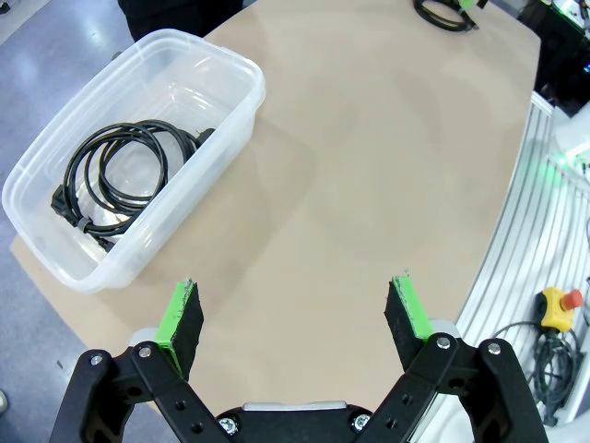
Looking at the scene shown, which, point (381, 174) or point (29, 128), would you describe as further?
point (29, 128)

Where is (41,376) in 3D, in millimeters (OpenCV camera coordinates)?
(-1138, 672, 1086)

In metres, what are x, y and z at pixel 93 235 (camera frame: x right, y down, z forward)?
(-0.258, 0.011, 0.377)

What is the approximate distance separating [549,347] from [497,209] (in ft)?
1.089

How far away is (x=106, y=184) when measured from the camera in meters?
0.394

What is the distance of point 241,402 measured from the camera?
0.358 meters

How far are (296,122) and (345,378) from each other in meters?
0.362

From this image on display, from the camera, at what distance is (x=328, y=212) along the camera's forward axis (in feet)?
1.448

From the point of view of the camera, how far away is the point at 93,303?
379 mm

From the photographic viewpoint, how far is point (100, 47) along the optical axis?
1696 mm

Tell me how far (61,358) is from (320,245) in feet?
4.530

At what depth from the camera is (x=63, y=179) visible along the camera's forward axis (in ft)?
1.277

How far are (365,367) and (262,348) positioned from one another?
0.421 ft

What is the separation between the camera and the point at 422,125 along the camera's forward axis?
50.2cm

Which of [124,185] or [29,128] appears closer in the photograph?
[124,185]

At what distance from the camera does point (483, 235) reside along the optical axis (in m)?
0.447

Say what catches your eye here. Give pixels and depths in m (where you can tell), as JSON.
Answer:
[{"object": "clear plastic bin", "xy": [235, 70]}, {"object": "red emergency button", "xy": [559, 305], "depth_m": 0.506}]
